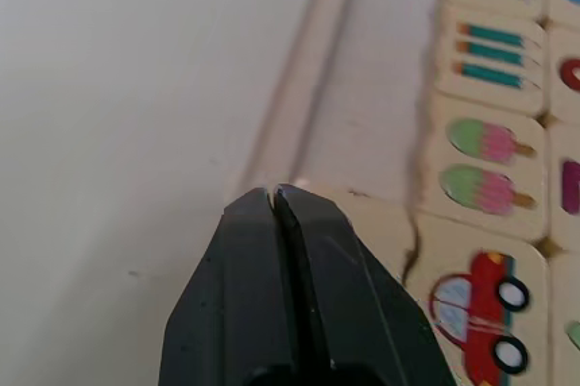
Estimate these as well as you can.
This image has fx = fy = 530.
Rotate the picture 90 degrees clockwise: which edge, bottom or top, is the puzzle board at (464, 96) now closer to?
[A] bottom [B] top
[A] bottom

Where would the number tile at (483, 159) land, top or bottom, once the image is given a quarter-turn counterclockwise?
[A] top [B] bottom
[A] top

